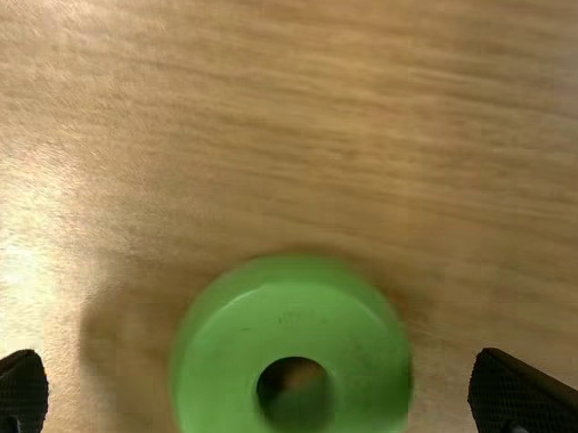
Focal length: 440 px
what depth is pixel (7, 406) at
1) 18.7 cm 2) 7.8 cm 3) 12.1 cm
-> 2)
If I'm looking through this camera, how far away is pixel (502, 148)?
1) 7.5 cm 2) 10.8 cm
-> 2)
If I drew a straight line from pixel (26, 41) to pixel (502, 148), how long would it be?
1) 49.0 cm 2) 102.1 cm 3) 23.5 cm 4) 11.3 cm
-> 4)
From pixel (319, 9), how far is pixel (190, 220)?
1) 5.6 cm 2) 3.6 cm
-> 1)
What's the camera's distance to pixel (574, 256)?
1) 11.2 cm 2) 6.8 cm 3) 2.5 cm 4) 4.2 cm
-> 1)
